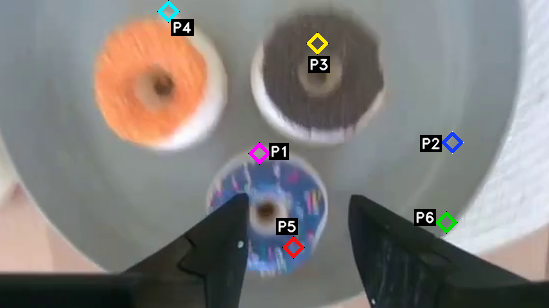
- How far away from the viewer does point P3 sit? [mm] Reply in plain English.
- Estimated at 116 millimetres.
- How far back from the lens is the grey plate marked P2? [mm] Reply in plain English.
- 135 millimetres.
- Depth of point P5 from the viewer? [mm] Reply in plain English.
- 127 millimetres from the camera.
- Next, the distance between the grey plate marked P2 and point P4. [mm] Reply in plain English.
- It's about 128 millimetres.
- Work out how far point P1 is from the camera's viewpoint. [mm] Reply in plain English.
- Estimated at 138 millimetres.
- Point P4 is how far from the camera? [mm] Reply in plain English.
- 133 millimetres.
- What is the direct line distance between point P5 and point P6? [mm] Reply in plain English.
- Roughly 61 millimetres in a straight line.
